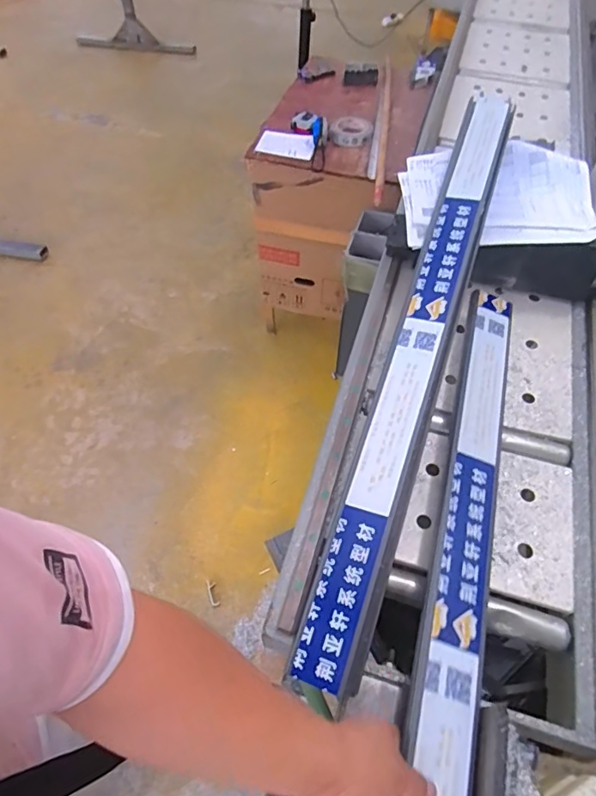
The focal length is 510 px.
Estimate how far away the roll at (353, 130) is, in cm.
138.4
